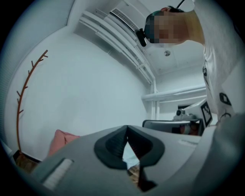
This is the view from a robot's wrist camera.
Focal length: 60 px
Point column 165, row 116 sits 169.4cm from the camera.
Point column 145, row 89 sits 238.6cm from the camera.
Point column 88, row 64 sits 93.9cm from the camera.
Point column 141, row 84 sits 217.1cm from the camera.
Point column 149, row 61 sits 172.2cm from the camera.
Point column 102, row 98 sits 106.6cm from the camera.
